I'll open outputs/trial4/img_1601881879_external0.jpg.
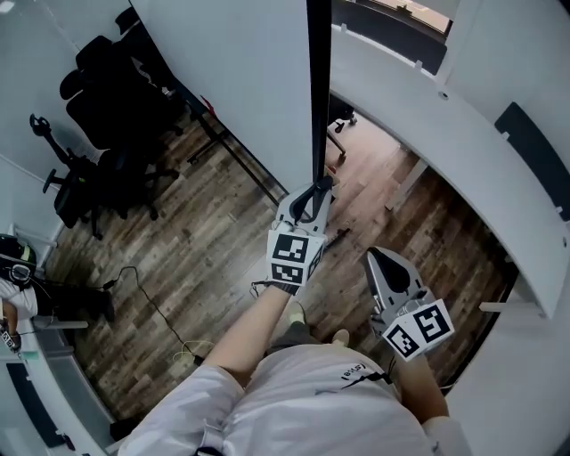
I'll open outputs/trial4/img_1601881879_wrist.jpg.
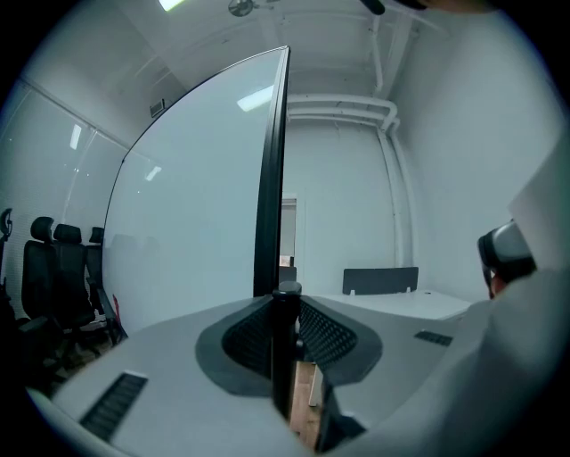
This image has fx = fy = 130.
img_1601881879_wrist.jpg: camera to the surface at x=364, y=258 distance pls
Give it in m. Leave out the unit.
1.23
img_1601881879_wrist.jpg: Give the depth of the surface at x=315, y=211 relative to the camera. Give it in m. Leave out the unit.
1.38
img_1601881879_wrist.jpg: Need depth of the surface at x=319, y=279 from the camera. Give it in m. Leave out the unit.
1.27
